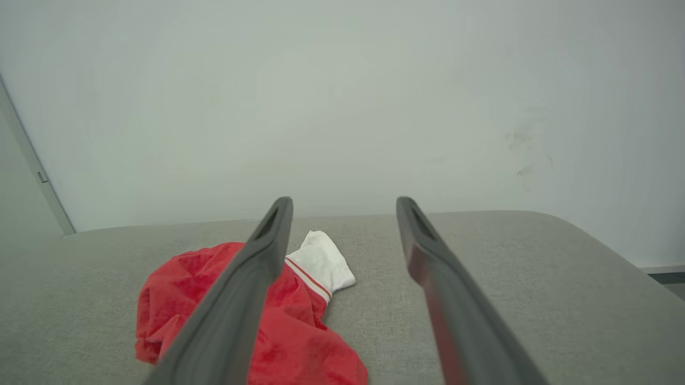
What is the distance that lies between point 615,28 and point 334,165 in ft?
2.212

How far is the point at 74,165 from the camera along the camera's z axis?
0.769 metres

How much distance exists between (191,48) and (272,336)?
0.693 m

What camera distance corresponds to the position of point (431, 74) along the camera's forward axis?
22.92 inches

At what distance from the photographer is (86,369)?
245 millimetres

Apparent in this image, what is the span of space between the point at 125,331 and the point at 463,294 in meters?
0.380

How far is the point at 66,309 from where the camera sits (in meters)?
0.324

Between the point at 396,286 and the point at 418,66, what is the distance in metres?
0.487

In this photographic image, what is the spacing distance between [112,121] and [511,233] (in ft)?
3.255

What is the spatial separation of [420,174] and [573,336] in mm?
460

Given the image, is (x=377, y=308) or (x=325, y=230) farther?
(x=325, y=230)

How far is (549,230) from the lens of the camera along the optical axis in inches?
16.55

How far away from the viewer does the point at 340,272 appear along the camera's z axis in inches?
13.00

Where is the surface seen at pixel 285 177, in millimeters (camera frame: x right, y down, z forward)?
(-151, -35, 705)

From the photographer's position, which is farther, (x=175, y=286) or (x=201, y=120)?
(x=201, y=120)

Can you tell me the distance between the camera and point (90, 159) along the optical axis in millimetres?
755

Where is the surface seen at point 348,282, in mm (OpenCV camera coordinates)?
(8, 112, 318)

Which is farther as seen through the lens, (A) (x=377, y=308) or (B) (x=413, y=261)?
(A) (x=377, y=308)

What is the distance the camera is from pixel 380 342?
253 millimetres

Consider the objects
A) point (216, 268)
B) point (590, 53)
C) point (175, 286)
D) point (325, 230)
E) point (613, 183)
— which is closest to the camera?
point (175, 286)

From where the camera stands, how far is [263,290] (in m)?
0.079

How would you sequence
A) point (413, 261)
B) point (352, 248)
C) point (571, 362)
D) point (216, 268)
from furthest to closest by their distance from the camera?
point (352, 248) → point (216, 268) → point (571, 362) → point (413, 261)

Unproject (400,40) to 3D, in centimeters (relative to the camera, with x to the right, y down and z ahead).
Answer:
(12.8, -32.9, 56.7)
